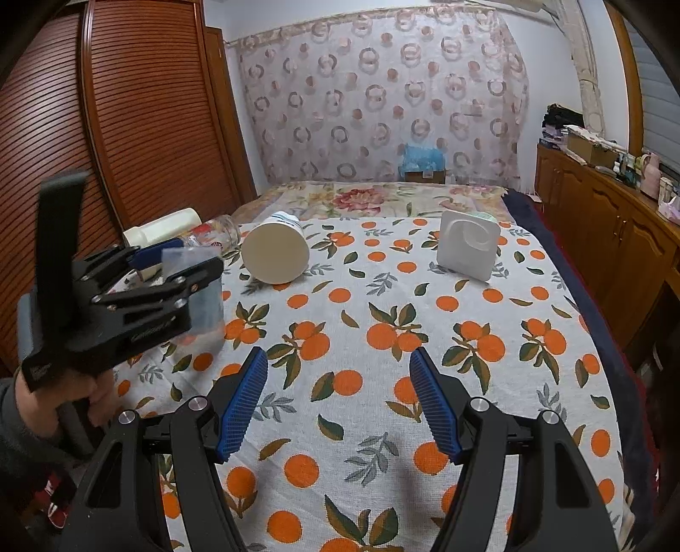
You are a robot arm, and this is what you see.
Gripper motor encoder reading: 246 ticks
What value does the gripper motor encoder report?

The gripper motor encoder reports 246 ticks.

How long would a straight line from the cloth seen at 383,340 to the spot at pixel 416,441 be? No need to be exact.

9 centimeters

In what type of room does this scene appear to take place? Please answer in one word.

Bedroom

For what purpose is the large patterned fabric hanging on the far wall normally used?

Covering a window

Which of the cloth seen at 383,340 and the spot at pixel 318,424 is at the greater distance from the camera?

the cloth seen at 383,340

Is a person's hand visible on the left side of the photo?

Yes, a hand is visible.

